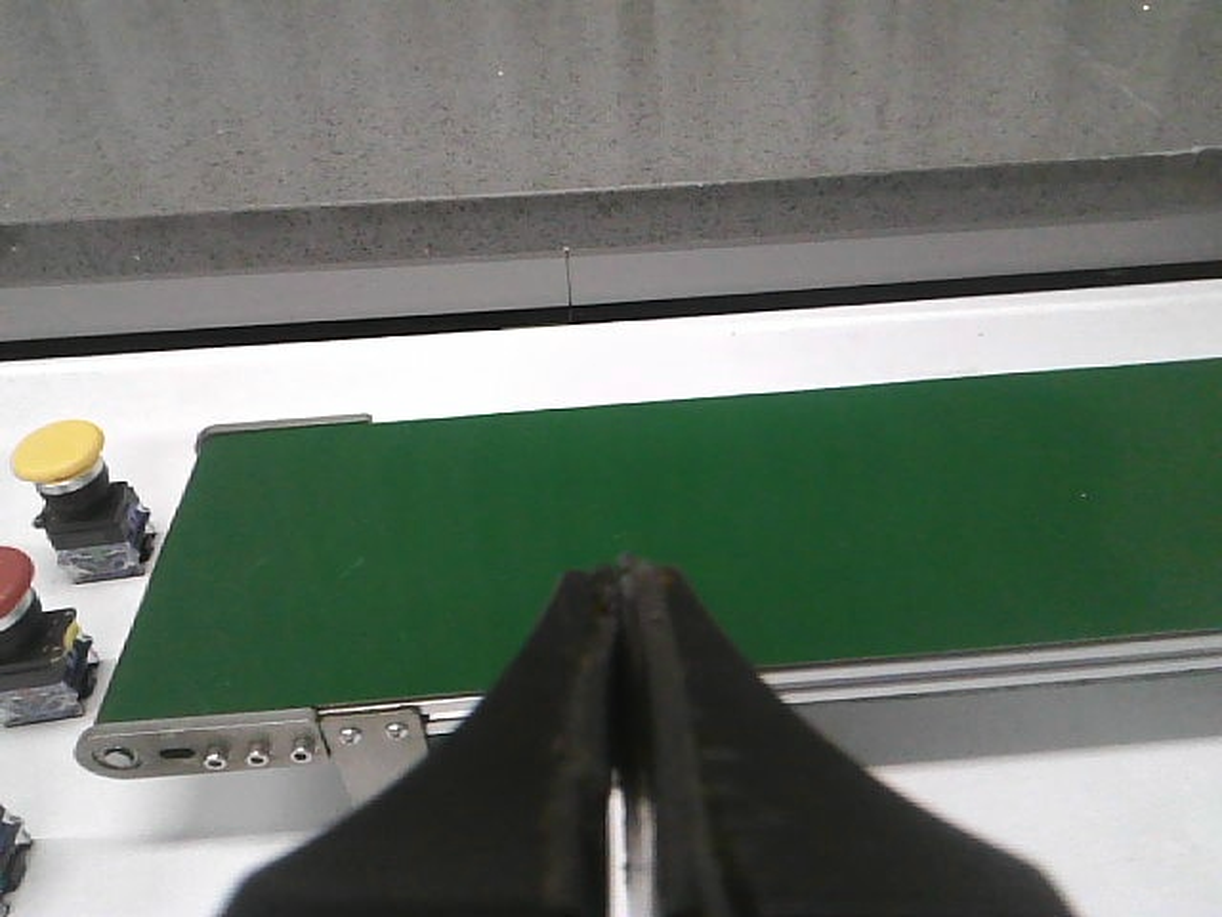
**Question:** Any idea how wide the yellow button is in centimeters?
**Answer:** 3.7 centimetres

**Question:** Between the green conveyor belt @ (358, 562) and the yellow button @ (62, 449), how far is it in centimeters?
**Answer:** 15.6 centimetres

